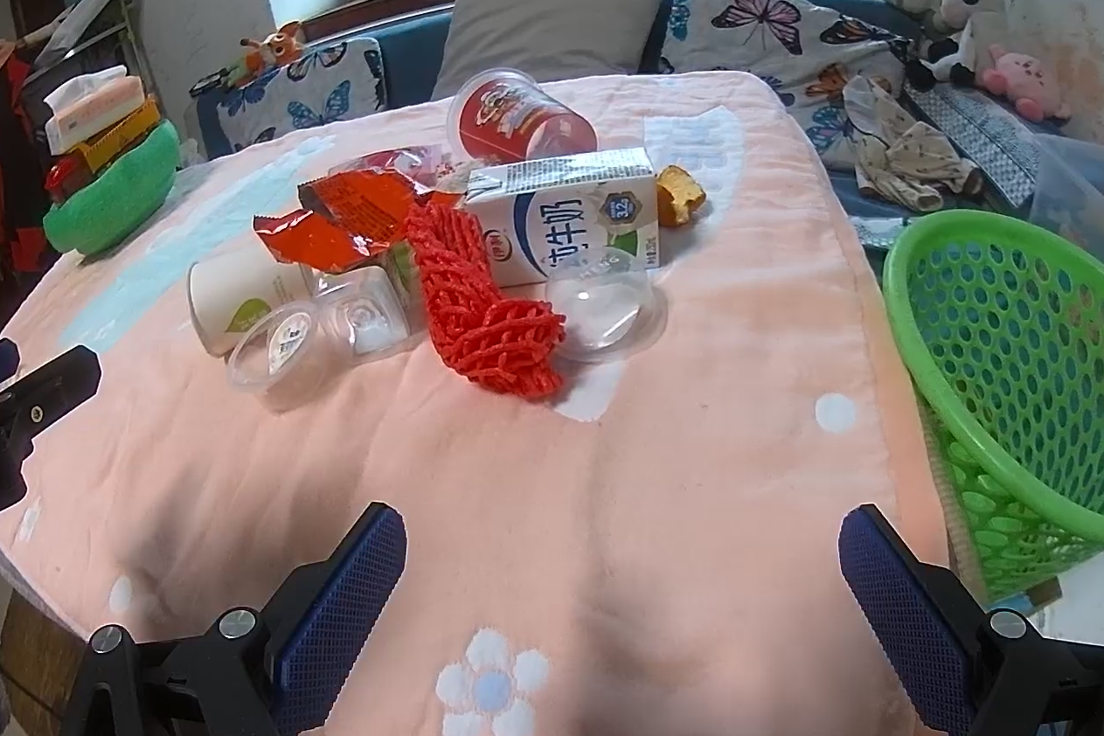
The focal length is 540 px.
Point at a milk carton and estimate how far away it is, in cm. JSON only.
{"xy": [570, 226], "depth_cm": 29.5}
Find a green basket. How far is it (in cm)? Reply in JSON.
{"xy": [1045, 388], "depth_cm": 36.2}
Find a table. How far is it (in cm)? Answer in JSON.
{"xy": [706, 493], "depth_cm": 21.1}
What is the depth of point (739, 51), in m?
1.064
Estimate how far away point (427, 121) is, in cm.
56.5
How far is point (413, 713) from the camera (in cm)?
15.3
